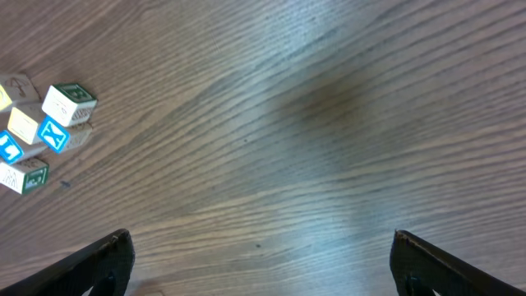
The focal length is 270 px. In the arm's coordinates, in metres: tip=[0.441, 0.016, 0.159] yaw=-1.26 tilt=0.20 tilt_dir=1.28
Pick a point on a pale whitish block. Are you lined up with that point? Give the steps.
Pale whitish block: at (28, 115)
Where the gripper would land: (291, 130)
Offset right in the image ≈ -0.264 m
Offset up in the image ≈ 0.010 m
Image right, in the arm's axes = (cos(yaw), sin(yaw)) = (cos(-1.26), sin(-1.26)) = (0.306, -0.952)
Image up, in the arm's axes = (-sin(yaw), cos(yaw)) = (0.952, 0.306)
Move = offset right × image right + offset up × image up = -0.264 × (0.306, -0.952) + 0.010 × (0.952, 0.306) = (-0.071, 0.254) m
Target = tip + move = (0.441, 0.016) + (-0.071, 0.254) = (0.370, 0.270) m
Distance to move = √((-0.071)² + 0.254²) = 0.264 m
Lined up (within 0.02 m)? 0.264 ≥ 0.02, so no
